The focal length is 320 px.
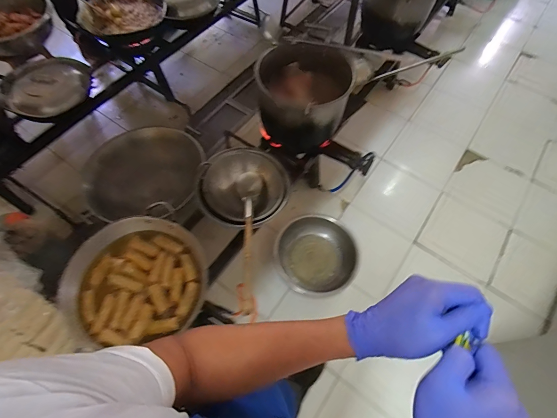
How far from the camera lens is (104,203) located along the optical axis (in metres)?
1.485

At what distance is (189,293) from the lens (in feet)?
3.436

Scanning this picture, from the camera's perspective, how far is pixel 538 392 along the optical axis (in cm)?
125.0

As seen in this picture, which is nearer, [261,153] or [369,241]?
[261,153]

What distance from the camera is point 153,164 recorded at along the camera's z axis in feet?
5.135

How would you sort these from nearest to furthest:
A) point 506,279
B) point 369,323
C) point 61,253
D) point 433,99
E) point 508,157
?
point 369,323 < point 61,253 < point 506,279 < point 508,157 < point 433,99

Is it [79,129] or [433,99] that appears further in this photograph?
[433,99]

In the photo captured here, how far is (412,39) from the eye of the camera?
1.799 metres

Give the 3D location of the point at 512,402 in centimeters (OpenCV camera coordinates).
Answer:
(21.0, 17.5, 29.5)

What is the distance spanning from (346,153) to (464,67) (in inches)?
52.53

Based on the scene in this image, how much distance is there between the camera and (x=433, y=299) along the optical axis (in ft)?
1.164

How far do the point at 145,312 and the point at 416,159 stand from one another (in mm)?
1617

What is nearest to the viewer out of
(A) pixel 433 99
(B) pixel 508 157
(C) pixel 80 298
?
(C) pixel 80 298

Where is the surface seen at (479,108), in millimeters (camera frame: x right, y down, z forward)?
(1265, -638, 2039)

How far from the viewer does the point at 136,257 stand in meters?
1.083

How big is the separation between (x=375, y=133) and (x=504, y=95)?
942 millimetres

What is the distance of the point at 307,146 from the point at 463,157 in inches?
40.04

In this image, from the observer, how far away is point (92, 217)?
1498mm

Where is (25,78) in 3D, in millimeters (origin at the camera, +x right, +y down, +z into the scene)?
(-1144, -586, 1371)

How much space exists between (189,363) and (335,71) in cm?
138.0

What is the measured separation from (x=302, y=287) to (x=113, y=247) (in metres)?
0.870

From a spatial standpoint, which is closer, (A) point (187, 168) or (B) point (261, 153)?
(B) point (261, 153)

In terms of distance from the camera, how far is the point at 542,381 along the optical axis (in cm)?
125.5
